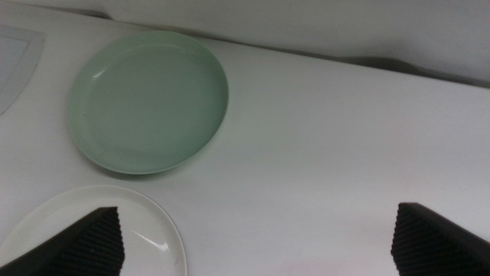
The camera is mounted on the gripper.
**Which way should the camera pan to push the white bowl at (145, 228) further from the centre of the view, left or right?**
right

**Would the white bowl at (145, 228) be cut away before the middle if you cropped the photo bit by bit from its left side?**
yes

